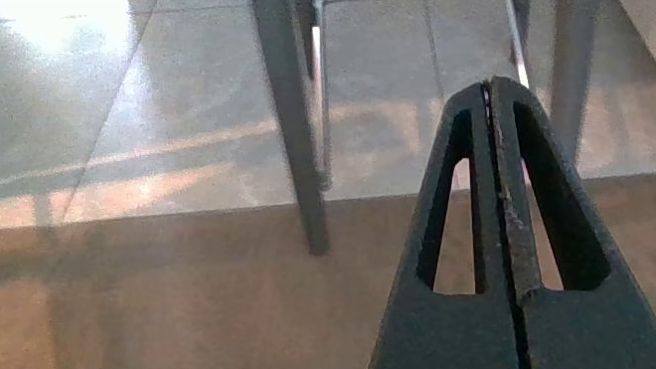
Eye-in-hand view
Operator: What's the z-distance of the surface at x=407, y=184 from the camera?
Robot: 100.7 centimetres
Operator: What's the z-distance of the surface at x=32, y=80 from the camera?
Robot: 132.0 centimetres
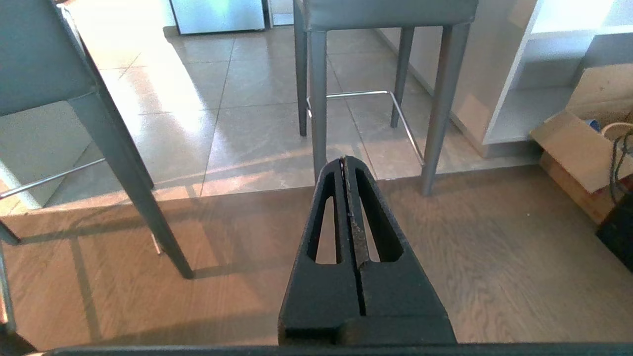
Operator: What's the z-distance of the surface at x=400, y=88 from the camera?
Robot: 122.7 centimetres
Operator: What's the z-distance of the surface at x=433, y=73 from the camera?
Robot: 139.1 centimetres
